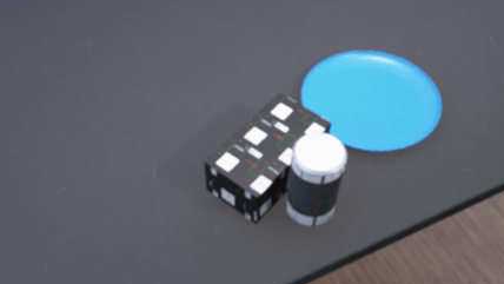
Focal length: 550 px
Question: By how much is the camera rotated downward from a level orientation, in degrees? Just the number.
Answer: 50

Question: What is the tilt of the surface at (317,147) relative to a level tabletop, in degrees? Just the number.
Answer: 0

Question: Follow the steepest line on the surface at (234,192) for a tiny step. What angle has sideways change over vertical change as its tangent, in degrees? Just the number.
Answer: 0

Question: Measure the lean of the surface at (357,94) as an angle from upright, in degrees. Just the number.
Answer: 90

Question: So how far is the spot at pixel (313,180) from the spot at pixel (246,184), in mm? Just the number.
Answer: 93

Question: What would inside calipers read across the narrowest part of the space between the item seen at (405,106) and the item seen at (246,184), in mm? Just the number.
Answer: 14

